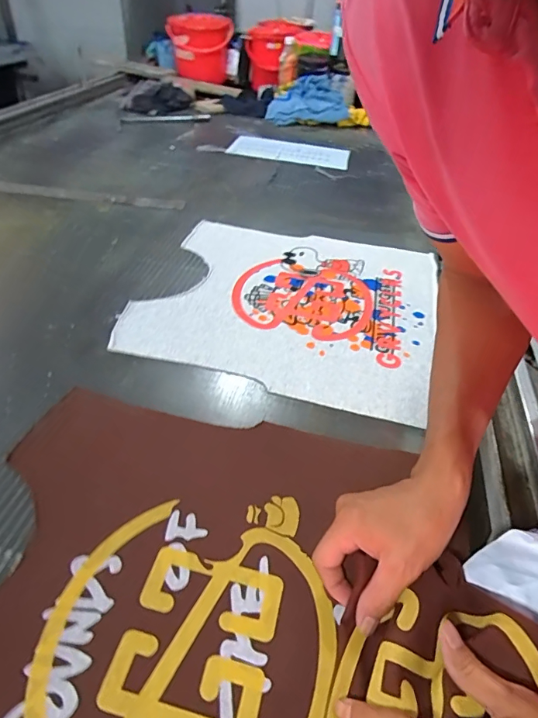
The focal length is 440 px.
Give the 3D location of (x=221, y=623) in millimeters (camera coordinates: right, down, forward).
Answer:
(-38, 212, 350)

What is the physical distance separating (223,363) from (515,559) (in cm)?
37.2

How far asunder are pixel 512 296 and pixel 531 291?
27mm

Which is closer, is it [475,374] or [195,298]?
[475,374]

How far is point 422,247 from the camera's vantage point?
32.93 inches

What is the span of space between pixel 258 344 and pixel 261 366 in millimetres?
45

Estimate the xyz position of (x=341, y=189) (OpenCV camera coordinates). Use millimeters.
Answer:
(170, -397, 1023)

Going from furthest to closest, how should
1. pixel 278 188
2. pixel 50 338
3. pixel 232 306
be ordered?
pixel 278 188 > pixel 232 306 > pixel 50 338

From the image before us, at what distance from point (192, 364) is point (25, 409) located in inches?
7.78

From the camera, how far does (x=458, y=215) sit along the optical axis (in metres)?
0.295

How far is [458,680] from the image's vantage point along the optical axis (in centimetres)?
29.4

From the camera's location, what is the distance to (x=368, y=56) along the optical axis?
0.900ft

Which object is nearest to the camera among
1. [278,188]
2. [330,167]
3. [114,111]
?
[278,188]

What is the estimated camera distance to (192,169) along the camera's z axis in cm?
104.8

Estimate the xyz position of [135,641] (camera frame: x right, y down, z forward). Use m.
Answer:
(-0.103, 0.218, 0.337)

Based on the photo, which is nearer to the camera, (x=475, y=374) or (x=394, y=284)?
(x=475, y=374)

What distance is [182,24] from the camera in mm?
1488

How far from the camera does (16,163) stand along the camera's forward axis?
39.99 inches

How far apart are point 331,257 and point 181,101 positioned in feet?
3.152

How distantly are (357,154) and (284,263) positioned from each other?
24.86 inches

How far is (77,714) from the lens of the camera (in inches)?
11.96

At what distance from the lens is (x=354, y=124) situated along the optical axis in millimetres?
1378

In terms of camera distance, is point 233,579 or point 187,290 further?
point 187,290
